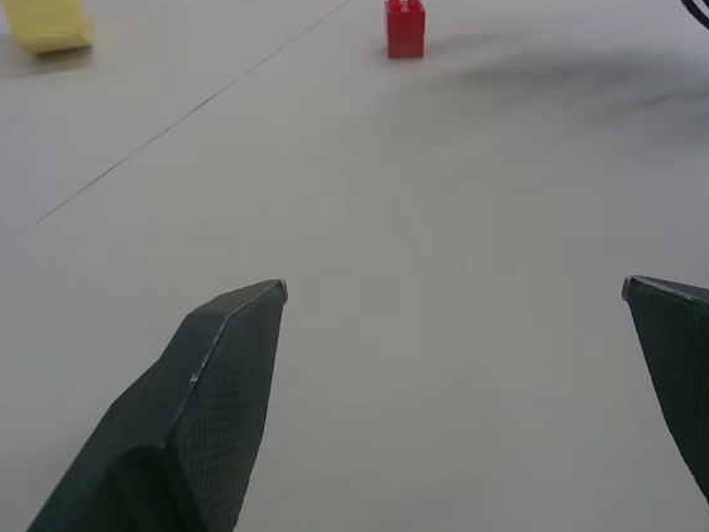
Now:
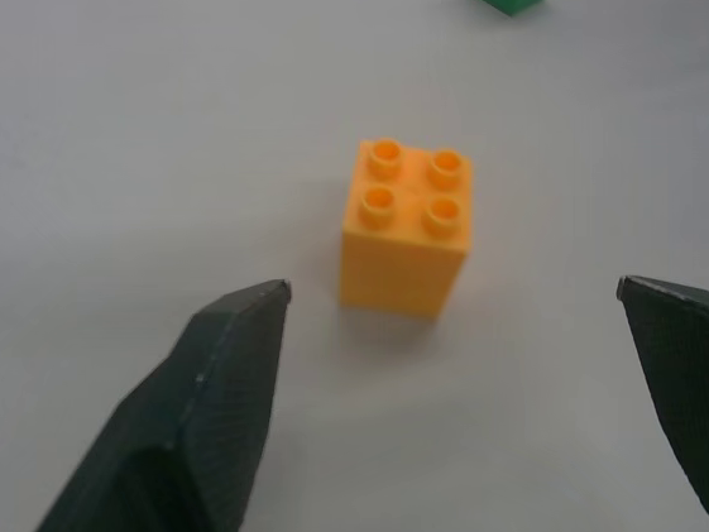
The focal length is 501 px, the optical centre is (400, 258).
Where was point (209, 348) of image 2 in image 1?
on the gripper
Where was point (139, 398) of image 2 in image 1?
on the gripper
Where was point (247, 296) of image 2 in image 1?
on the gripper
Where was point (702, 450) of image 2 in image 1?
on the gripper
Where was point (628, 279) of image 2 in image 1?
on the gripper
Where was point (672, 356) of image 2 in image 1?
on the gripper
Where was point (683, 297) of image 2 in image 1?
on the gripper
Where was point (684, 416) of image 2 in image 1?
on the gripper
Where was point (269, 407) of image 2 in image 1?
on the gripper
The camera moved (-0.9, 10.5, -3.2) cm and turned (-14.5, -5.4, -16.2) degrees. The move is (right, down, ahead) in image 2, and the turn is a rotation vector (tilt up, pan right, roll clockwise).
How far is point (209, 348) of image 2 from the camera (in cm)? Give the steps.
Match in image 1: it moves with the camera, so can't triangulate
Depth by eye ≈ 6.6 cm
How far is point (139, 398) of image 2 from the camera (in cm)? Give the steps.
Match in image 1: it moves with the camera, so can't triangulate
Depth by eye ≈ 6.0 cm
